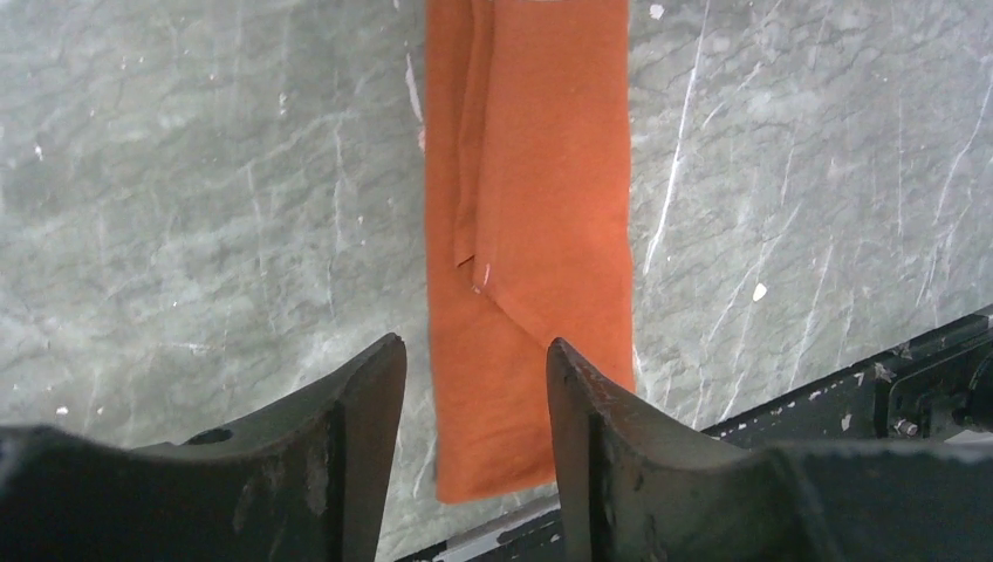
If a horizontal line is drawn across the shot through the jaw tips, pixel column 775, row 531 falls below it.
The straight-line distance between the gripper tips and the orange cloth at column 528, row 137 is 9.7 cm.
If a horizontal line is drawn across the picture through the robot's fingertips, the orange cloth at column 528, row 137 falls above it.
